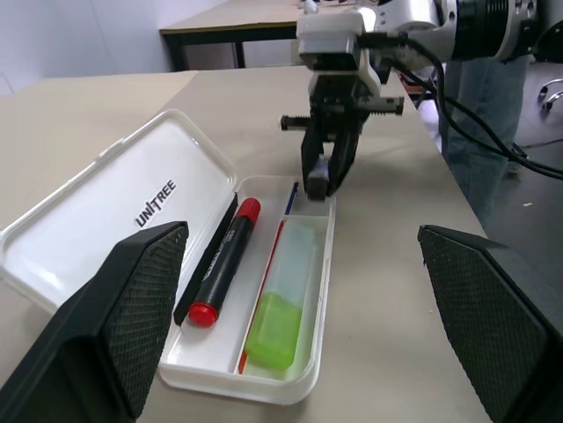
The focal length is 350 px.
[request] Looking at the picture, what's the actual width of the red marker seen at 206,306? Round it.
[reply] 0.02 m
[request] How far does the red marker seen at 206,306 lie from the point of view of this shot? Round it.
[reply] 0.21 m
